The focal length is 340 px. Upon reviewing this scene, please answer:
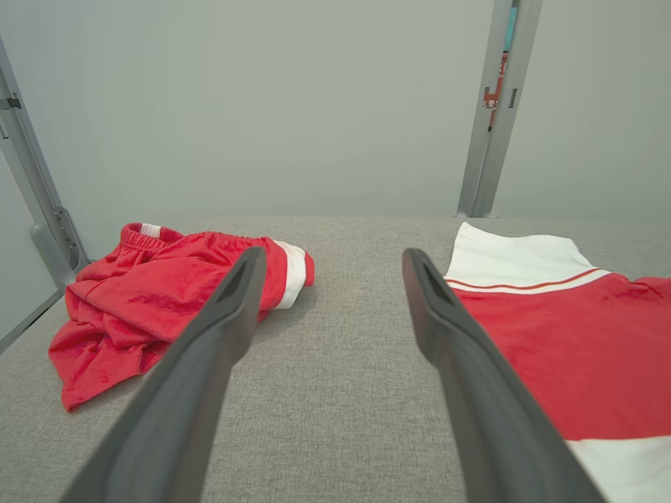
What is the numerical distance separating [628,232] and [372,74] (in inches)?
18.73

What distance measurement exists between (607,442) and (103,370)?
0.326 m

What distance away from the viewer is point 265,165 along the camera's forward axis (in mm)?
734

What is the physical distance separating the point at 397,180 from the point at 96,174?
0.691m

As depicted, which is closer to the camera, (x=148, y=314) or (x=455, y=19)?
(x=148, y=314)

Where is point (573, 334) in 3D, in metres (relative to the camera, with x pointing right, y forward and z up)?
(0.184, 0.271, -0.064)

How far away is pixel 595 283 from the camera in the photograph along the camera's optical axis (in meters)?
0.317

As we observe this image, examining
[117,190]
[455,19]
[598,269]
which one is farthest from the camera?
[117,190]

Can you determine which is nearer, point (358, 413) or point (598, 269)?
point (358, 413)

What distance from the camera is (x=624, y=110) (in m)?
0.656

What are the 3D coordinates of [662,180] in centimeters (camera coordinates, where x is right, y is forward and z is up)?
(69.7, 72.7, 15.1)

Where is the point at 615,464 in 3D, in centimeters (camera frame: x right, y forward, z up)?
(15.4, 19.0, -11.8)

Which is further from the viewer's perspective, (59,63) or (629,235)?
(59,63)

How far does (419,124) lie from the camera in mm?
681

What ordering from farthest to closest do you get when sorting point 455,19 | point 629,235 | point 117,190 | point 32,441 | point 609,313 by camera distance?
point 117,190, point 455,19, point 629,235, point 609,313, point 32,441

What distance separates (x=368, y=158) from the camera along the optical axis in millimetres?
720

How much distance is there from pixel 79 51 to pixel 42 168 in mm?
292

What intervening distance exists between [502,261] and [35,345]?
1.447 feet

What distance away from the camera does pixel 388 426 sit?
8.41 inches

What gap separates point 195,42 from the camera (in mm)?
612

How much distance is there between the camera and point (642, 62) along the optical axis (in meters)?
0.611

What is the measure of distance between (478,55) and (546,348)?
1.870 feet

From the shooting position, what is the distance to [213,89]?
655 millimetres
